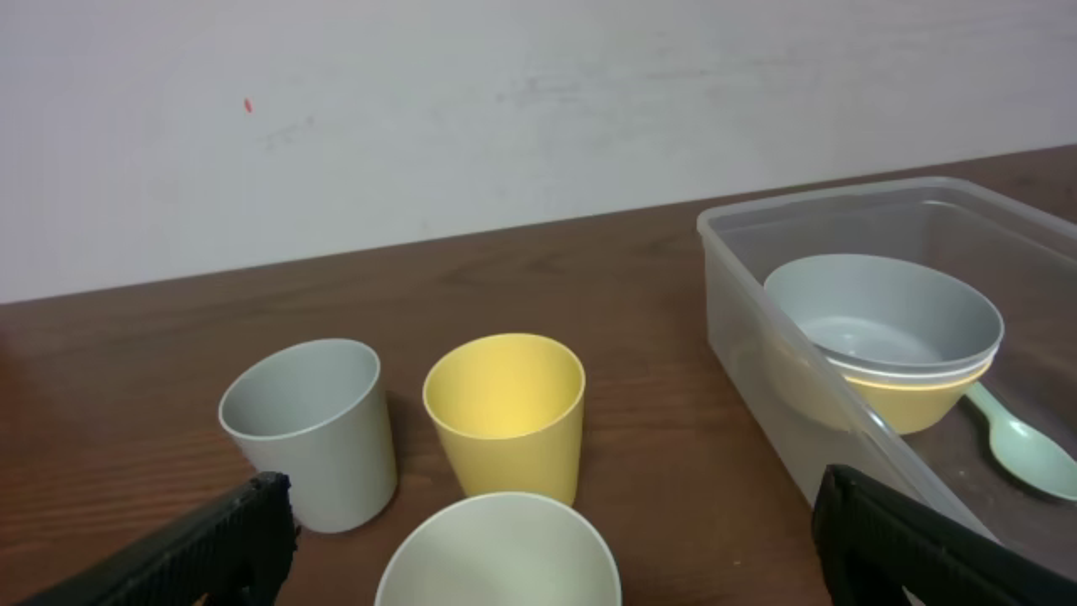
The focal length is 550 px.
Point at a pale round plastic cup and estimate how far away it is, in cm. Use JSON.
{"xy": [278, 396], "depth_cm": 29.4}
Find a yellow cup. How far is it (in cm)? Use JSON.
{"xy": [502, 389], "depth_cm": 30.0}
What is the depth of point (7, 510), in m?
0.33
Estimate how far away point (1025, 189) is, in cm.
54.4
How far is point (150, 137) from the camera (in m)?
0.51
